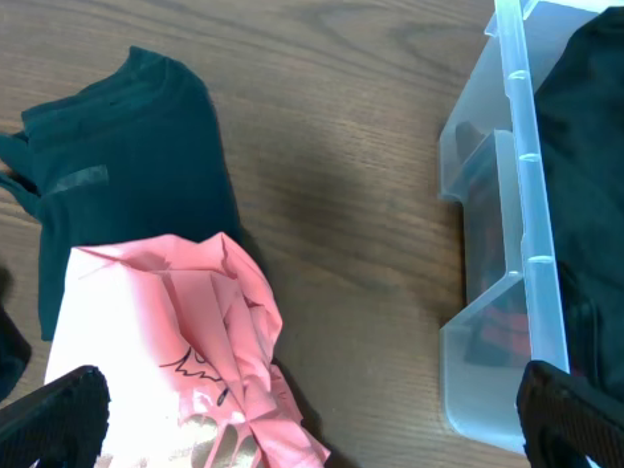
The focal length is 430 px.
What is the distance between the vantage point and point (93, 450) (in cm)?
9.0

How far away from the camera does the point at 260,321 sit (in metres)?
0.248

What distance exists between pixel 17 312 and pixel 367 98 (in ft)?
0.998

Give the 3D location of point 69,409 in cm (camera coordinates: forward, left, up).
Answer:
(8.2, 4.7, -3.4)

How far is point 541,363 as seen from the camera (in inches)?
3.46

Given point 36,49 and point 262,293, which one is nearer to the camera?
point 262,293

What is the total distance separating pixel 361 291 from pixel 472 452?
123 mm

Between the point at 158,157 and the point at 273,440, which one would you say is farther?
the point at 158,157

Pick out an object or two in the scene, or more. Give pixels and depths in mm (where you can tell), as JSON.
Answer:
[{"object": "pink garment", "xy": [208, 341], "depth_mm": 223}, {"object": "dark teal garment", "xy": [129, 167], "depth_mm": 280}, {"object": "container", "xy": [513, 247]}]

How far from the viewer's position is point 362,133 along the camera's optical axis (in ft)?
1.167

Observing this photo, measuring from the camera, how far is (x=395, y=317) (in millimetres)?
299

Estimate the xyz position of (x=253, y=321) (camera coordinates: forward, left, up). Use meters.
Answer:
(0.245, 0.033, -0.050)

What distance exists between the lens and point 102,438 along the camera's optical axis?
0.311ft

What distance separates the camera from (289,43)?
1.255 feet

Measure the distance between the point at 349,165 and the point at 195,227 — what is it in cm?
13.2

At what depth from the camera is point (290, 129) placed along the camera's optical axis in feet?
1.138

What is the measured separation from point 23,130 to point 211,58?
0.511ft

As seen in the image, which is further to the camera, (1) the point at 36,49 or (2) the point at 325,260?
(1) the point at 36,49
